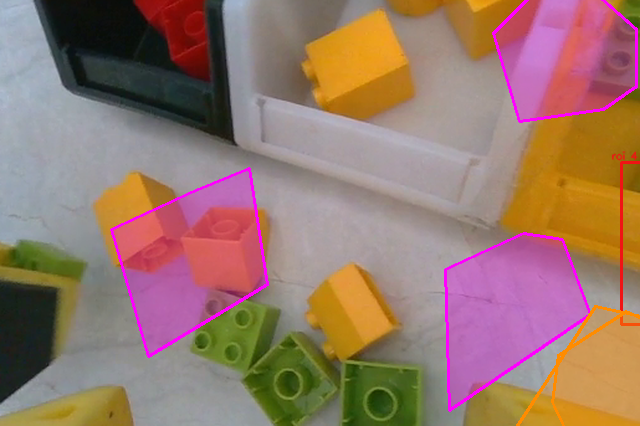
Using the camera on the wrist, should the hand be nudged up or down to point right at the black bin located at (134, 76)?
up
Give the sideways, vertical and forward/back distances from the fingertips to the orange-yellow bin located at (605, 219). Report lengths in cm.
10.5 right, 0.3 up, 8.0 forward
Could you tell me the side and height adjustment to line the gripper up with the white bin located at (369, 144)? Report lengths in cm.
3.0 right, 1.5 up
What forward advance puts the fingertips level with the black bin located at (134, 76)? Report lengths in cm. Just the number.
18.8
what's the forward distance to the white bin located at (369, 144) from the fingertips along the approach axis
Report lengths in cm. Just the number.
12.3
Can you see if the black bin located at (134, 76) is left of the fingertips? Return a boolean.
True
